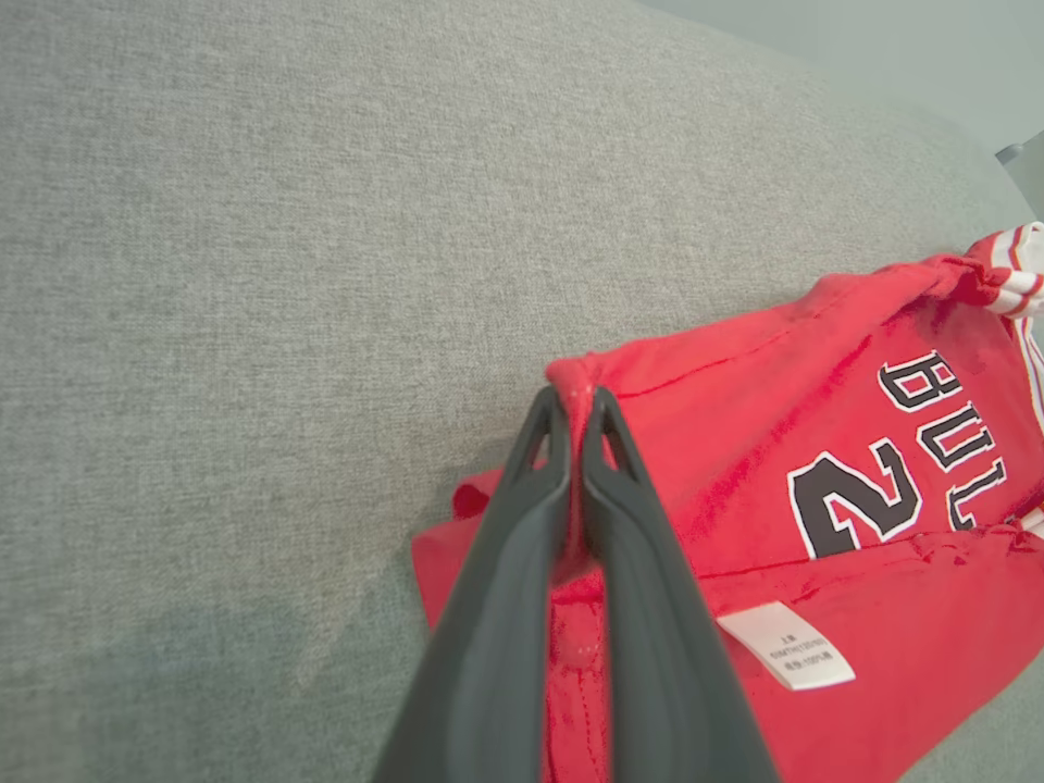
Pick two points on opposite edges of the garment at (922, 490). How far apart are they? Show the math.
Real span ≈ 20.2 cm
Endpoints: (856, 276), (988, 699)
Apparent span = sqrt((988 - 856)^2 + (699 - 276)^2) = 443 px
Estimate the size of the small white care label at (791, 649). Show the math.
Real span ≈ 3.4 cm
Endpoints: (748, 609), (829, 685)
Apparent span = sqrt((829 - 748)^2 + (685 - 609)^2) = 111 px
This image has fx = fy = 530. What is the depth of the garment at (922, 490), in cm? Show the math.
Depth = focal length * real span / apparent span = 530 * 20.2 / 443 = 24.2 cm
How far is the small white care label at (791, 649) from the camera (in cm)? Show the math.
Depth = focal length * real span / apparent span = 530 * 3.4 / 111 = 16.2 cm
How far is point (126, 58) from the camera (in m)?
0.164
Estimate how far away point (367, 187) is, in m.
0.181
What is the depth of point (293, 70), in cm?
18.7
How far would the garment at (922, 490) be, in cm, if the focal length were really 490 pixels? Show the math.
Depth = focal length * real span / apparent span = 490 * 20.2 / 443 = 22.3 cm
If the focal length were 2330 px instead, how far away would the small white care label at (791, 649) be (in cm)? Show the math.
Depth = focal length * real span / apparent span = 2330 * 3.4 / 111 = 71.4 cm
